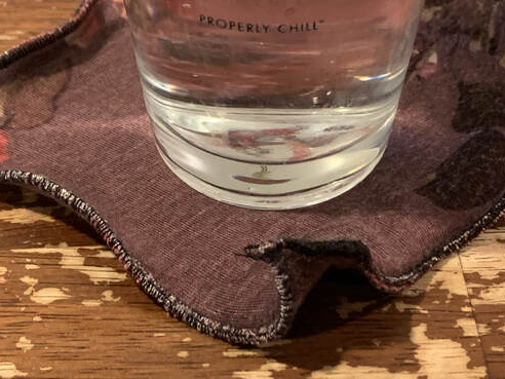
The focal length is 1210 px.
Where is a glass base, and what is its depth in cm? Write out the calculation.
Location: (271, 177)
Edge pixels: (170, 168), (370, 173)
Size in the image = √((370 - 170)² + (173 - 168)²) = 200 px
Actual size ≈ 4.9 cm
Depth = focal length · actual size / size in the image = 1210 · 4.9 / 200 = 29.6 cm
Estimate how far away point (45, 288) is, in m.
0.286
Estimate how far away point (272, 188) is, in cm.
29.6
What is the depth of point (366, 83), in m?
0.286
